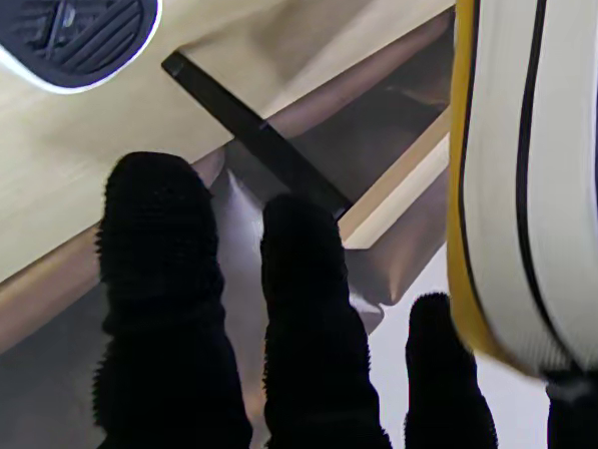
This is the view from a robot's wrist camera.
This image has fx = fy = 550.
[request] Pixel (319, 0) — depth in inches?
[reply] 18.3
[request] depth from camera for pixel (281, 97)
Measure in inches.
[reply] 21.7
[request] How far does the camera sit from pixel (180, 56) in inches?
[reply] 15.1
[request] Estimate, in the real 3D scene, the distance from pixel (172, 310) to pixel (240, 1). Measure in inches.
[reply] 13.5
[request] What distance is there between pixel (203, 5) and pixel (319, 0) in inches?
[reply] 5.3
